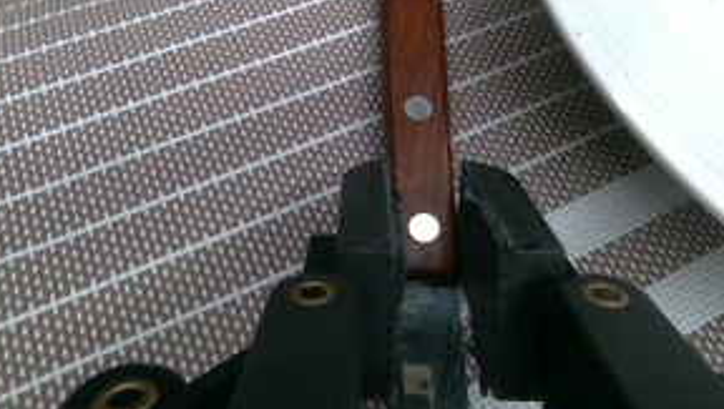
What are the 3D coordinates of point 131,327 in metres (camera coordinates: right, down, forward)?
(-0.043, 0.023, 0.105)

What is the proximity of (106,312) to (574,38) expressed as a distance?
99 millimetres

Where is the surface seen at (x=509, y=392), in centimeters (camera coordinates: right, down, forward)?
(2.1, 2.7, 7.8)

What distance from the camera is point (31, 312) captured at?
0.347 ft

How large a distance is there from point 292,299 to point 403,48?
6.0cm

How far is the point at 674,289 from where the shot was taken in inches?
4.33

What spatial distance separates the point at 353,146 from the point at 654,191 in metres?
0.068

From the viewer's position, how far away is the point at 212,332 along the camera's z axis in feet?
0.345

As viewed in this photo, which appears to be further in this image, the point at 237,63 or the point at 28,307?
the point at 237,63

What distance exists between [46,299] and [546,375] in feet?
0.300

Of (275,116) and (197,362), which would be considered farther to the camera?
(275,116)

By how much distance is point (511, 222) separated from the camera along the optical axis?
0.258 feet

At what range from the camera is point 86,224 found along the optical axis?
11.3cm

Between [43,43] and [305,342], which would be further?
[43,43]

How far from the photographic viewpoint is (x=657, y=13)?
10.2 cm

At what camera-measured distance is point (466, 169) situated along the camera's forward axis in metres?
0.094

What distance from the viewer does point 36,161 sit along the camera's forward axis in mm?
118
